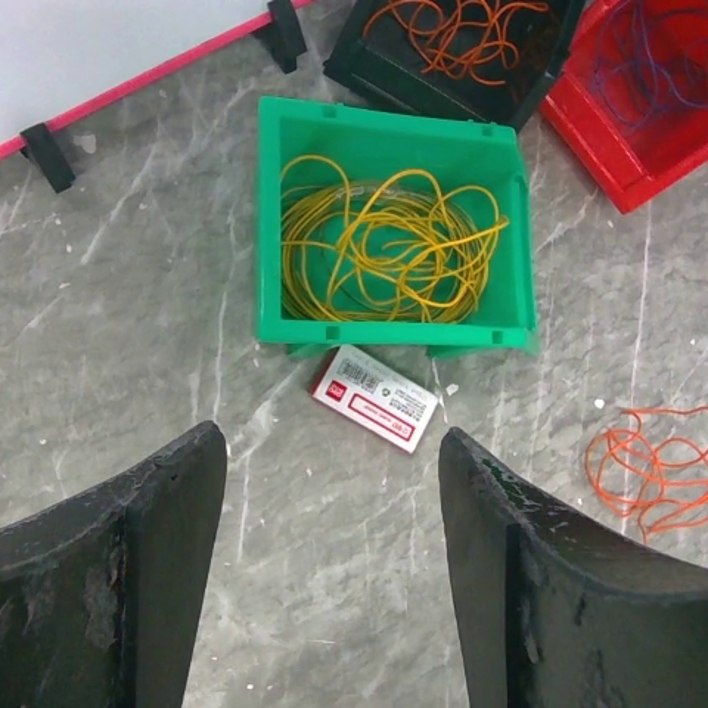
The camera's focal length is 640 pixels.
the small red-and-white box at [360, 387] vs the black bin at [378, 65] gripper proximity: the small red-and-white box
